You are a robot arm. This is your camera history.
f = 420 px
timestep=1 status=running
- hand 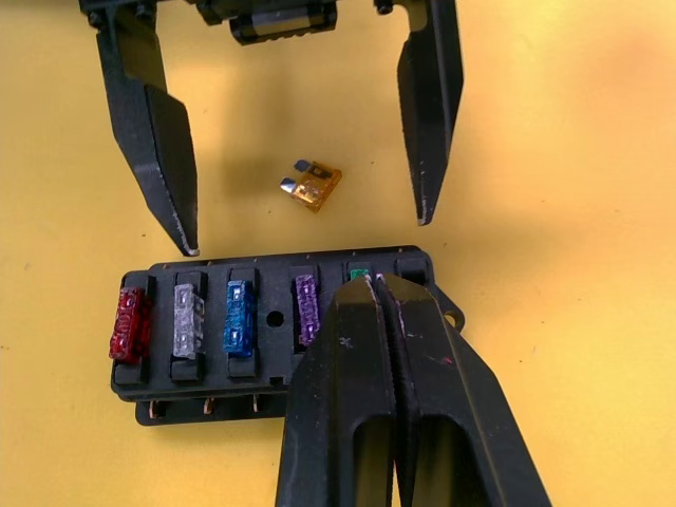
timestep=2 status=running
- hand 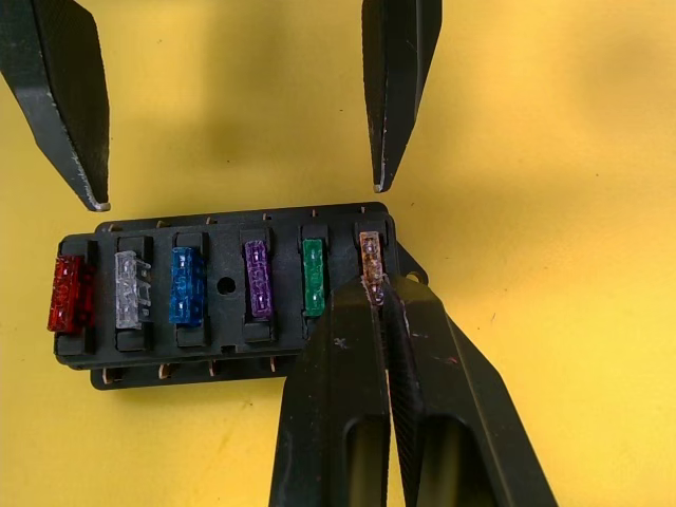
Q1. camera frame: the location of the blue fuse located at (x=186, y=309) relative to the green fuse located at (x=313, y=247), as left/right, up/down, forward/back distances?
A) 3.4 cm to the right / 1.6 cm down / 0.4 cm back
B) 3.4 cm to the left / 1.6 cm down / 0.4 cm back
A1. B

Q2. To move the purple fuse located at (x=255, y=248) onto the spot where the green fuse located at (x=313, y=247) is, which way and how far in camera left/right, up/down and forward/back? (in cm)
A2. 1.6 cm to the right / 0.0 cm up / 0.1 cm back

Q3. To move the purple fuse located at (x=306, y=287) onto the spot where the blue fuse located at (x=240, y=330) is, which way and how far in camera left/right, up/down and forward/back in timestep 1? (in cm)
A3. 1.7 cm to the left / 1.1 cm down / 0.8 cm back

